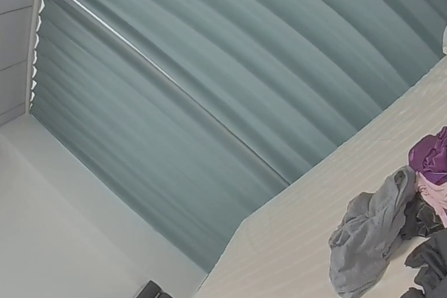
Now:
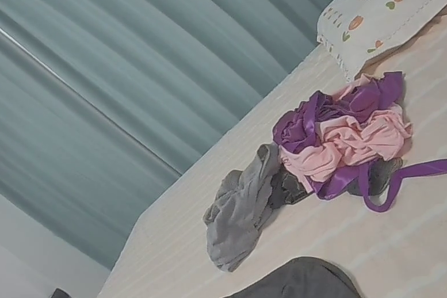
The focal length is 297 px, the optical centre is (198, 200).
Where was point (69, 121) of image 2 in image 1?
[179, 122]
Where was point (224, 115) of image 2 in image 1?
[340, 125]
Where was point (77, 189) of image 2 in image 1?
[181, 188]
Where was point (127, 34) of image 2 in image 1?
[241, 38]
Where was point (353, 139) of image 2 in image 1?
out of view
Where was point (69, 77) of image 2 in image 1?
[181, 79]
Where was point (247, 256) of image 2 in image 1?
[372, 287]
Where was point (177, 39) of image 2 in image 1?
[292, 44]
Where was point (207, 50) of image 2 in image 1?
[324, 57]
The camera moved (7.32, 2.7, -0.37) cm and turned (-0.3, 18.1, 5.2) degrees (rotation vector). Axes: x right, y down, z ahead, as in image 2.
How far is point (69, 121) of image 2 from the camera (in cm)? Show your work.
Match in image 1: (179, 122)
Lens distortion: too large to triangulate
Depth ≈ 203.7 cm
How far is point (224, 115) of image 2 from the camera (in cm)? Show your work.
Match in image 1: (340, 125)
Lens distortion: too large to triangulate
Depth ≈ 178.0 cm
